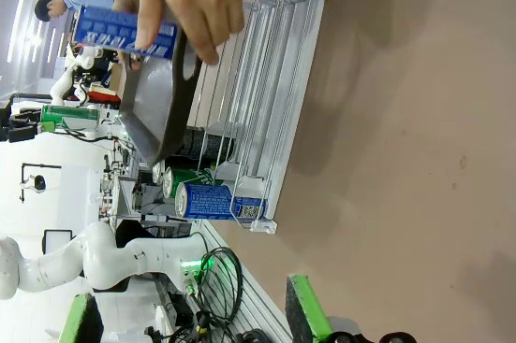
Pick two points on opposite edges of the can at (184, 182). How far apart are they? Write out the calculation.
Actual size ≈ 9.7 cm
Edge pixels: (163, 182), (221, 182)
Size in pixels = 221 − 163 = 58 px
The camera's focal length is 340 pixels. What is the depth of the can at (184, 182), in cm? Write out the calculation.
Distance from the camera = focal length × actual size ÷ size in pixels = 340 × 9.7 ÷ 58 = 56.9 cm
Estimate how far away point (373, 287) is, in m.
0.333
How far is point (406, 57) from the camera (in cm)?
30.1
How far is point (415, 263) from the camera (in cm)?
28.7
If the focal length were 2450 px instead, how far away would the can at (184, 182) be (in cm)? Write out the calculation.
Distance from the camera = focal length × actual size ÷ size in pixels = 2450 × 9.7 ÷ 58 = 409.7 cm
